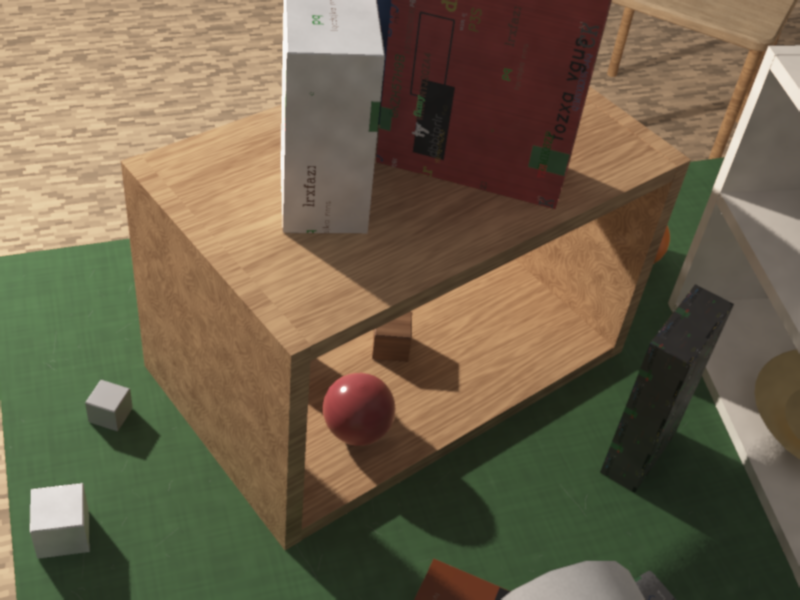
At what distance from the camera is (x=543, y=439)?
1047mm

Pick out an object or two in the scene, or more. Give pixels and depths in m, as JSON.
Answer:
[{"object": "cube", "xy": [393, 339], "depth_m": 1.053}]

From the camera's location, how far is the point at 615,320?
109.9 centimetres

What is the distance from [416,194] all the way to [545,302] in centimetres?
31.6

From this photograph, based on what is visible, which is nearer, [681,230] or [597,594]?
[597,594]

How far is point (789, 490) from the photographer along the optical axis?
1.015m

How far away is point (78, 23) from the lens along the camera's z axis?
299.3cm

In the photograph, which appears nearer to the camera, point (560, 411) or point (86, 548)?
point (86, 548)

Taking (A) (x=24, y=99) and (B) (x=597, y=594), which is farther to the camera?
(A) (x=24, y=99)

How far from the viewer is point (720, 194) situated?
3.491 ft

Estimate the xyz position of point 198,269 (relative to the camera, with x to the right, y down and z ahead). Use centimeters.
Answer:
(-15.6, -2.4, 83.4)

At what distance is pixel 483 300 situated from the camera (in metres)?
1.148

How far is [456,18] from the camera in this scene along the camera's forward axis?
2.610ft

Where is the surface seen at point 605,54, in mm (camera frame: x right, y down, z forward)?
(598, -715, 3136)

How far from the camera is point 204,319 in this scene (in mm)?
868

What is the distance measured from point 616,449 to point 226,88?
2.087 m

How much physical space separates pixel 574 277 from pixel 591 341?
0.226ft

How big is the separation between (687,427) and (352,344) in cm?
34.5
